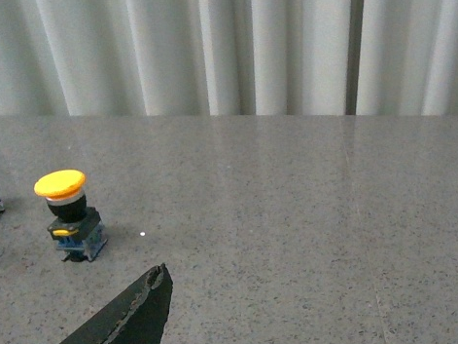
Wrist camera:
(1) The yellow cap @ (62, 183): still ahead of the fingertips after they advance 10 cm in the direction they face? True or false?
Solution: true
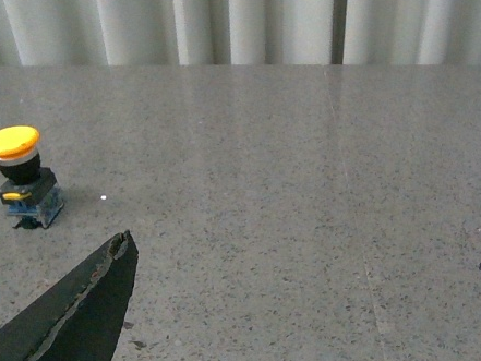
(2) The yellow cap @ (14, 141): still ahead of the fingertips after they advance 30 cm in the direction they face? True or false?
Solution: false
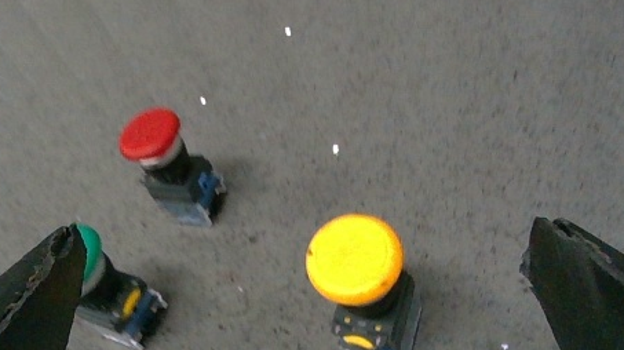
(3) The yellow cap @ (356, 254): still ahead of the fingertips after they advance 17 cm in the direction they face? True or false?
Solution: false
